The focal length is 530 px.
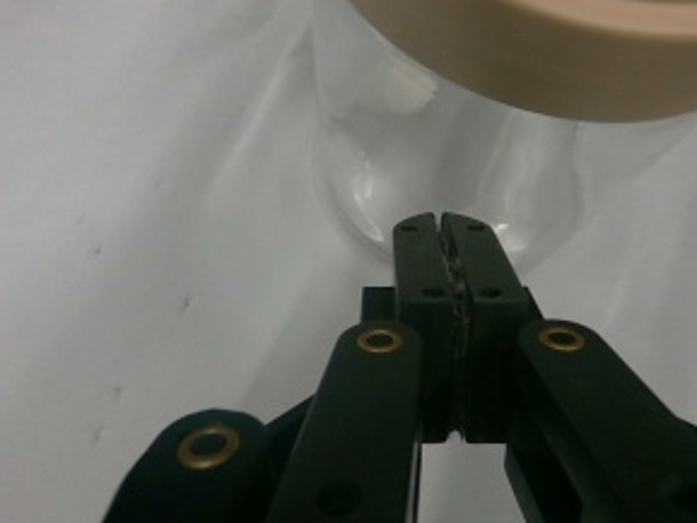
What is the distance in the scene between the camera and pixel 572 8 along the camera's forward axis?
0.066 metres

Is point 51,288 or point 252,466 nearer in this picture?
point 252,466

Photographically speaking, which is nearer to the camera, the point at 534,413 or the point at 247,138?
the point at 534,413

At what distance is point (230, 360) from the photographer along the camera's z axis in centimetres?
13.3

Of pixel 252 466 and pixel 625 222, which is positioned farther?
pixel 625 222

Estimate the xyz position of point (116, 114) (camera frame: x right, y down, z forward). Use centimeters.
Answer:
(-6.5, -4.2, 15.6)

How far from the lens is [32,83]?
0.159 m

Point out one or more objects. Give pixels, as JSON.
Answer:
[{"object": "glass jar", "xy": [457, 169]}]

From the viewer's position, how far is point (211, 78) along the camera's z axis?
0.162 m

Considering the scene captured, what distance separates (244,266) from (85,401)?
4.8cm

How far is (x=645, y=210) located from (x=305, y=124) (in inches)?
4.18

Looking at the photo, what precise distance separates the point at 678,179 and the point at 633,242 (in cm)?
3.0

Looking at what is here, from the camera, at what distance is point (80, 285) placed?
5.46 inches

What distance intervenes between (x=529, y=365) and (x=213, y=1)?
15.7 centimetres

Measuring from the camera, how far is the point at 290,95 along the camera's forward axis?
0.161 metres

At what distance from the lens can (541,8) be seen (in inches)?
2.63

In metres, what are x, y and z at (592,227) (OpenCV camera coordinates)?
(0.072, -0.010, 0.148)

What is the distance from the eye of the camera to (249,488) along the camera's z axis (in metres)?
0.056
